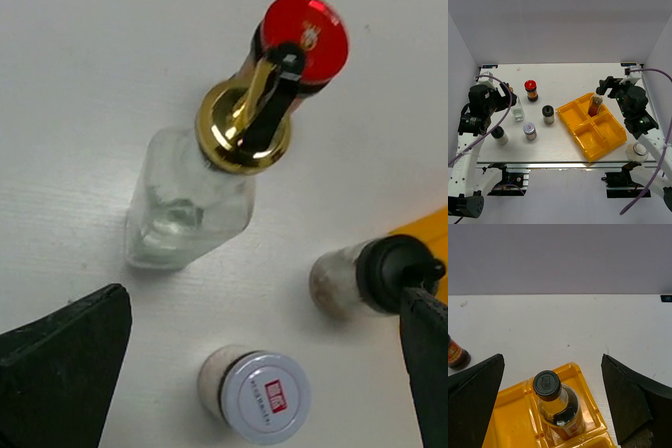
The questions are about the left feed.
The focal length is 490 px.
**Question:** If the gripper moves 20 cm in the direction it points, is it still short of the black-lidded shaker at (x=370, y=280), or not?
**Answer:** no

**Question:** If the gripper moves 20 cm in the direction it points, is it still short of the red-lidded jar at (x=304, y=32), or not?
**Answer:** yes

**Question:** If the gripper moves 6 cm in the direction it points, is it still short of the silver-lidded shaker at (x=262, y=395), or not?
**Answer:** no

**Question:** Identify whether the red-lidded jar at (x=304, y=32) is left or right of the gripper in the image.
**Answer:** right

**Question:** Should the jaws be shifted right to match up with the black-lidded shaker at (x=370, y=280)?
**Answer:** yes

